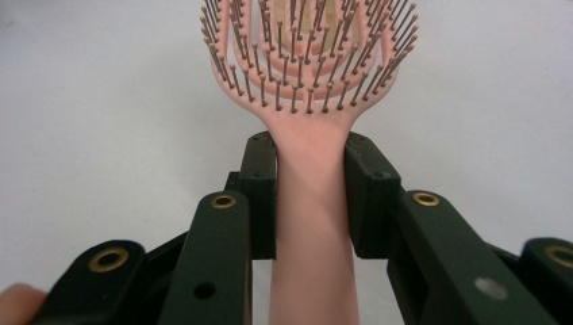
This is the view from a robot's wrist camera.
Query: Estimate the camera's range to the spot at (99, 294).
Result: approx. 2.0 inches
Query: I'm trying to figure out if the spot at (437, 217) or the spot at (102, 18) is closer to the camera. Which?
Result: the spot at (437, 217)
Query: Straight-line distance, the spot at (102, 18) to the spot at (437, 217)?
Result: approx. 13.4 inches
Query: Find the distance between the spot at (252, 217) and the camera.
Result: approx. 3.1 inches
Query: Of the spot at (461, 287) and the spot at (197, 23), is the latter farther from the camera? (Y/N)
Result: Y
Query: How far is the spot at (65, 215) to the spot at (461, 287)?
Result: approx. 7.7 inches
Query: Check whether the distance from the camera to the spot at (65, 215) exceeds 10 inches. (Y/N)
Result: N
